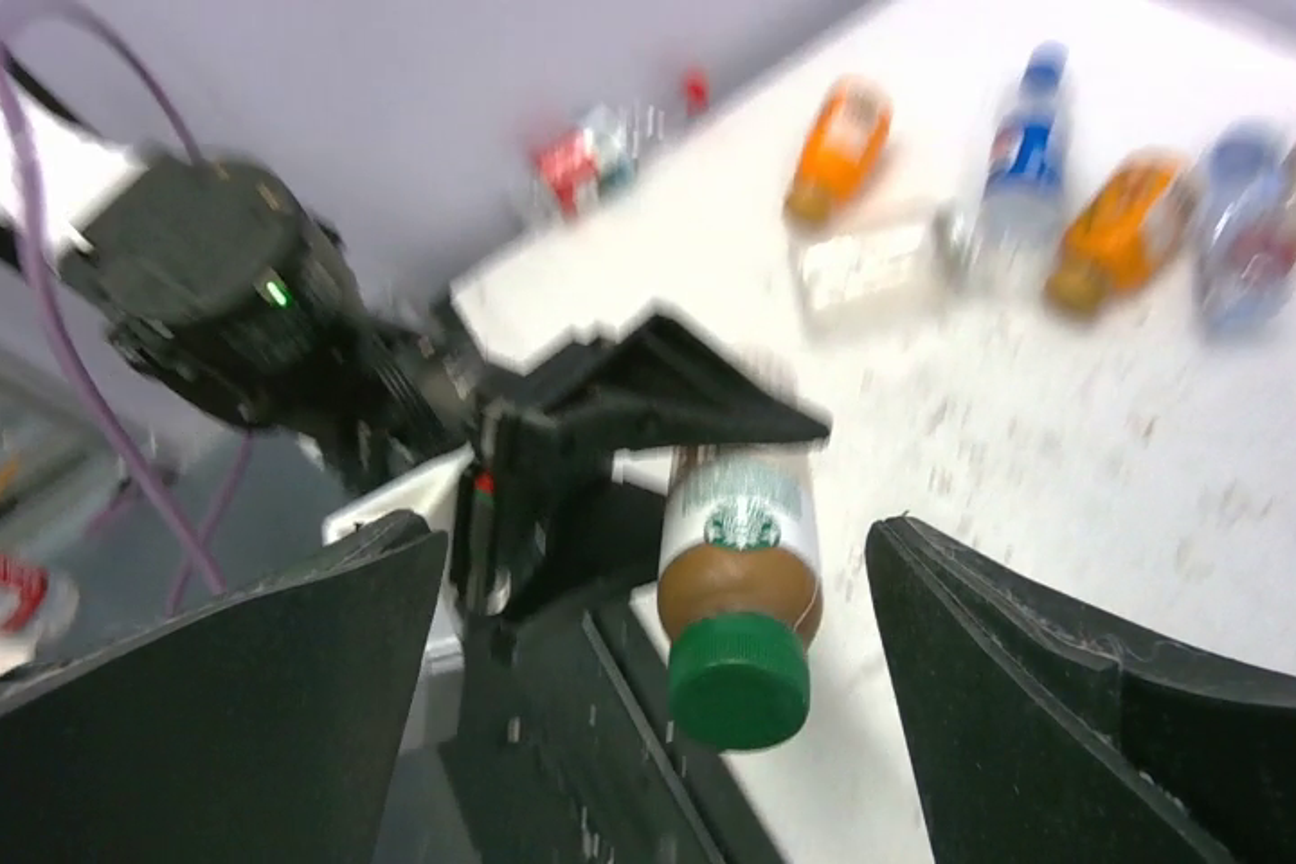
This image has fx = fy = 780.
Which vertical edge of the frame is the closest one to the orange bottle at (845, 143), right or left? right
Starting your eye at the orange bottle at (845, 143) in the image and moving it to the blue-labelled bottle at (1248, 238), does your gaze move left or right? right
